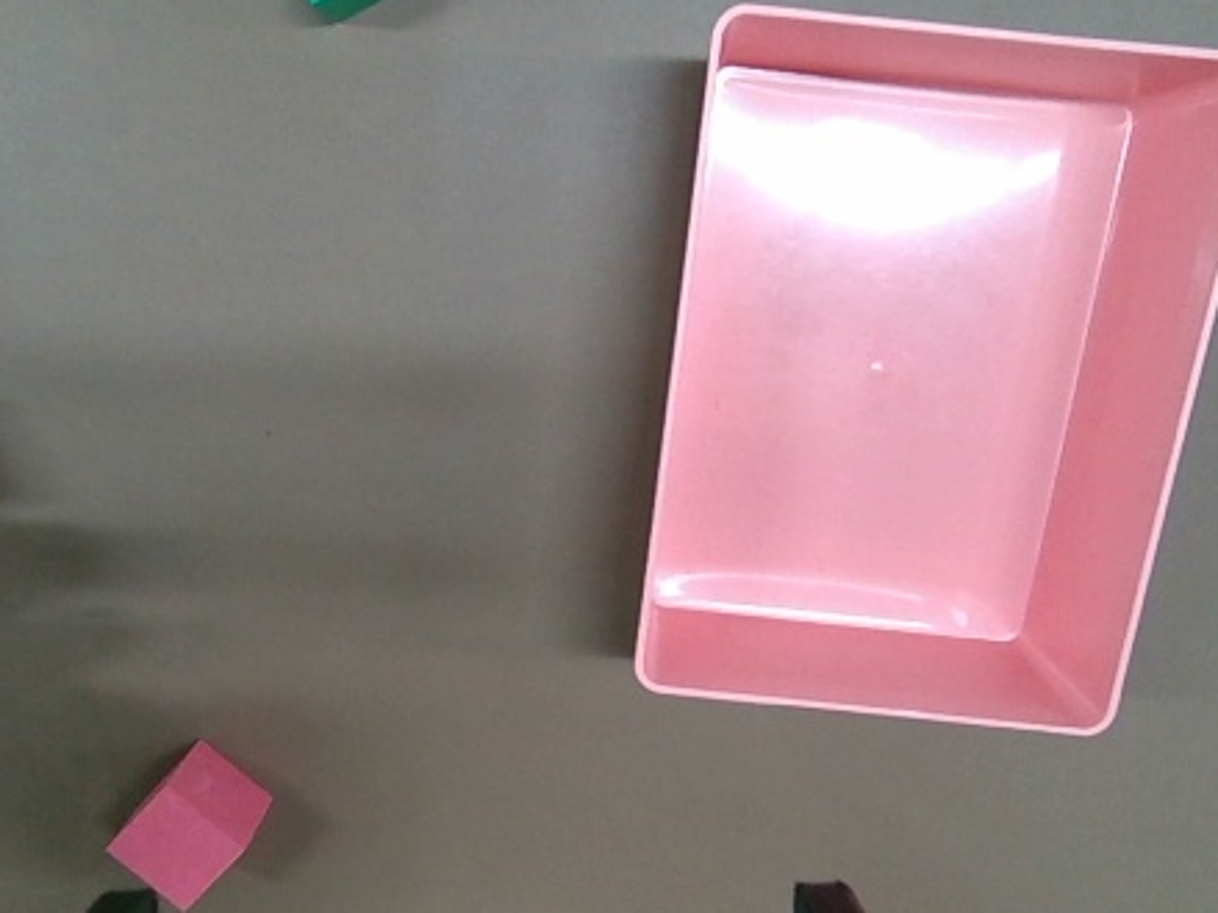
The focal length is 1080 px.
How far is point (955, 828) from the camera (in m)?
0.666
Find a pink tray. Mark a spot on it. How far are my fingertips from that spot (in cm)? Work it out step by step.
Where the fingertips would meet: pixel (479, 900), depth ≈ 16.4 cm
Pink tray: pixel (961, 242), depth ≈ 57.5 cm
Forward = object depth - fingertip depth = 57.5 - 16.4 = 41.1 cm
Right of the fingertips ≈ 23.2 cm
Down from the fingertips ≈ -20.3 cm
Distance = √(forward² + right² + down²) = √(41.1² + 23.2² + (-20.3)²) = 51.4 cm
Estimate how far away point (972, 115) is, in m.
0.557
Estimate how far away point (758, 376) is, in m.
0.599
